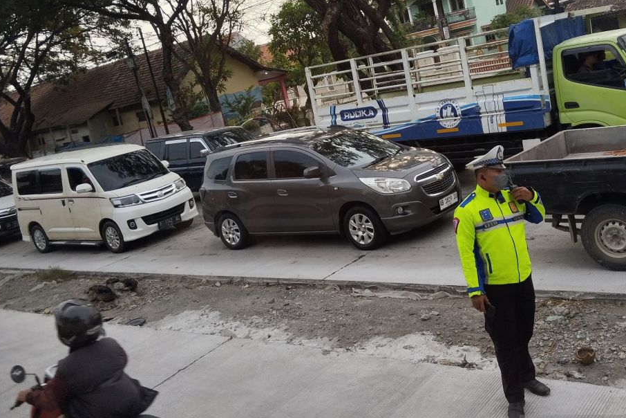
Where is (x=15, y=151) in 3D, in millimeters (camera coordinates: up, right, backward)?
(2684, -13790, -32080)

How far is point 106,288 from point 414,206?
14.4ft

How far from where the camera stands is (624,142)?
789 centimetres

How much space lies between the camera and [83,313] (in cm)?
354

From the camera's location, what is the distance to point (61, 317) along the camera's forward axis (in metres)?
3.52

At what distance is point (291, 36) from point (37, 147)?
17.7 m

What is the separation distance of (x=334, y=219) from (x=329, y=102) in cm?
478

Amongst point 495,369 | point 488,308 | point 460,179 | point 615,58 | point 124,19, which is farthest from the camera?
point 124,19

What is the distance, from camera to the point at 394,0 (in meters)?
24.1

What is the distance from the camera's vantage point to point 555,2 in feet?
69.8

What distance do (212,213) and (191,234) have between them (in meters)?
2.24

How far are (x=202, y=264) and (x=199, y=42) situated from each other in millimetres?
17510

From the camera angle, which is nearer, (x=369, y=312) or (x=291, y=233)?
(x=369, y=312)

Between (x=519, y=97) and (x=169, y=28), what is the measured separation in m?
16.8

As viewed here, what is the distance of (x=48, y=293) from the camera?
35.9ft

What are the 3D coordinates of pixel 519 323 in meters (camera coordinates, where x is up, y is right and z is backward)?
(-0.73, 1.32, -4.31)

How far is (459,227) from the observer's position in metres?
4.25

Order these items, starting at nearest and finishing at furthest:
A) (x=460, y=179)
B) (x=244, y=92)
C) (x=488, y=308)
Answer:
(x=488, y=308) < (x=460, y=179) < (x=244, y=92)

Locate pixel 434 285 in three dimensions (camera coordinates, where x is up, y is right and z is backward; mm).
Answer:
(-799, 1271, -7102)

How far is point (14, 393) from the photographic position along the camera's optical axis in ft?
22.3

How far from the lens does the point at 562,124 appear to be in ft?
34.0

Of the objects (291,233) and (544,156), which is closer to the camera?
(544,156)

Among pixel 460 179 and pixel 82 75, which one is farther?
pixel 82 75
